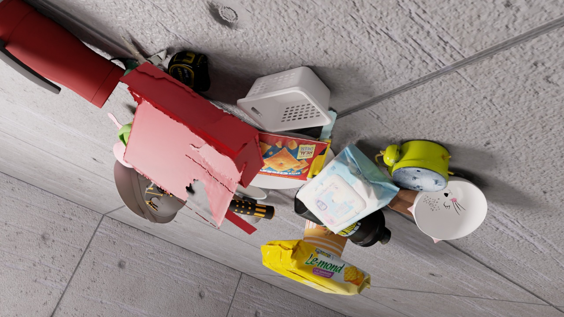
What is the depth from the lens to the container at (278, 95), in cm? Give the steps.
Opposite edges: (237, 105), (330, 93)
Physical span across the line of sight ≈ 13.4 cm
Apparent span = √((330 − 237)² + (105 − 93)²) = 94 px
Focal length ≈ 400 px
Distance from the camera = focal length × physical span / apparent span = 400 × 13.4 / 94 = 57.0 cm
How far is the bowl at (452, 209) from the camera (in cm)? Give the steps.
Opposite edges: (417, 225), (483, 193)
Physical span across the line of sight ≈ 12.5 cm
Apparent span = √((483 − 417)² + (225 − 193)²) = 73 px
Distance from the camera = focal length × physical span / apparent span = 400 × 12.5 / 73 = 68.5 cm
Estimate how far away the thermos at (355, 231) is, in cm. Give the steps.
Opposite edges: (297, 214), (387, 228)
Physical span across the line of sight ≈ 19.5 cm
Apparent span = √((387 − 297)² + (228 − 214)²) = 91 px
Distance from the camera = focal length × physical span / apparent span = 400 × 19.5 / 91 = 85.7 cm
